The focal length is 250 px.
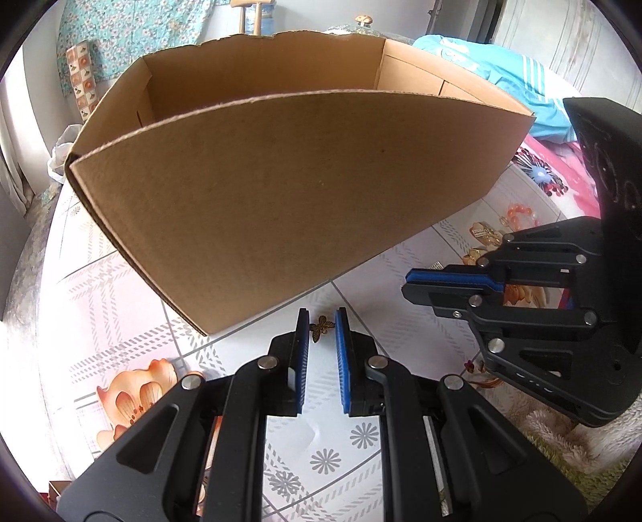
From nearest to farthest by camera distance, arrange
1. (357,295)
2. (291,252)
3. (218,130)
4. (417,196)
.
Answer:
(218,130), (291,252), (417,196), (357,295)

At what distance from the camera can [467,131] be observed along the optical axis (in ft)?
0.293

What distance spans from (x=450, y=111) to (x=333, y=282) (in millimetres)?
112

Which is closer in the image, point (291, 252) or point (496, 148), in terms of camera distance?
point (291, 252)

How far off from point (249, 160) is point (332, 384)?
110mm

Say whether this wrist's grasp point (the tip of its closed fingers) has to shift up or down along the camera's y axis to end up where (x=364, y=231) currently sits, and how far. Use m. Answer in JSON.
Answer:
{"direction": "up", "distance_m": 0.047}

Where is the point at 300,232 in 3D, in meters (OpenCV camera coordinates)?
(-0.008, -0.009, 0.088)

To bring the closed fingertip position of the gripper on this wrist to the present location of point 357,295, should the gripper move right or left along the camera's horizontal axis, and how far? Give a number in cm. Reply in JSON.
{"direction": "right", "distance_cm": 2.1}

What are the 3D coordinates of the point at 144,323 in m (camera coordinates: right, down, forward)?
(-0.106, 0.040, 0.115)

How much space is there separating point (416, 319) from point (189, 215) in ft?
0.439

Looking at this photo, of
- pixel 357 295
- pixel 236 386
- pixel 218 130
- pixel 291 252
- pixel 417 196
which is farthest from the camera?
pixel 357 295

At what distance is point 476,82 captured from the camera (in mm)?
169

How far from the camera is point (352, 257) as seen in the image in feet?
0.451

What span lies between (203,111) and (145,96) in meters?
0.186

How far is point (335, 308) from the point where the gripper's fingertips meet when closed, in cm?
1.2

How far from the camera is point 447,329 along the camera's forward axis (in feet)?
0.454

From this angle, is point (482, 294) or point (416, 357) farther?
point (416, 357)

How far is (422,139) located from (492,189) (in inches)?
8.93

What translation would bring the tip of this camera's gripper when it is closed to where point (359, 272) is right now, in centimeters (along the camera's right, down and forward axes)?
(2.4, -2.4, 2.4)

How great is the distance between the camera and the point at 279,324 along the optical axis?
0.130m

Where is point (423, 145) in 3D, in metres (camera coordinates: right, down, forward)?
(0.038, -0.042, 0.082)

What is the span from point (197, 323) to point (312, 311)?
6.3 centimetres

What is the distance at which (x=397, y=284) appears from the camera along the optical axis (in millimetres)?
153

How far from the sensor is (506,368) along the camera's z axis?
0.072 m

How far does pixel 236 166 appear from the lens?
5.1cm

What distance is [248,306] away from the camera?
0.117m

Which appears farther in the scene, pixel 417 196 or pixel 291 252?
pixel 417 196
